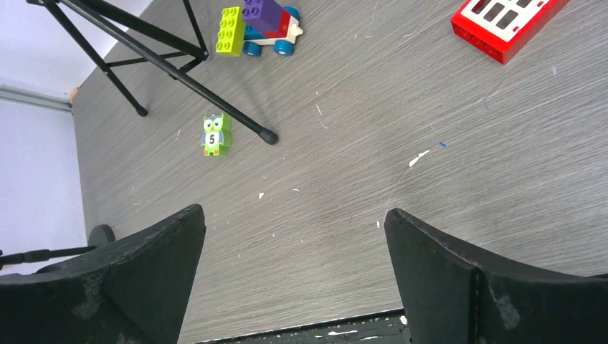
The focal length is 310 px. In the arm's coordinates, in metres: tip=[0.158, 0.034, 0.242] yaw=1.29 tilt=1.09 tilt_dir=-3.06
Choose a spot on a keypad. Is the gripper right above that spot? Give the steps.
Keypad: at (509, 21)
Spot straight below the gripper: (416, 209)
Offset right in the image ≈ 0.097 m
Offset up in the image ≈ 0.169 m
Image right, in the arm's axes = (cos(yaw), sin(yaw)) = (cos(1.29), sin(1.29)) = (0.277, 0.961)
Image up, in the arm's axes = (-sin(yaw), cos(yaw)) = (-0.961, 0.277)
Move = offset right × image right + offset up × image up = 0.097 × (0.277, 0.961) + 0.169 × (-0.961, 0.277) = (-0.136, 0.140) m
Goal = tip + move = (0.158, 0.034) + (-0.136, 0.140) = (0.022, 0.174) m
Distance to move = √((-0.136)² + 0.140²) = 0.195 m
Lined up (within 0.02 m)? 0.195 ≥ 0.02, so no
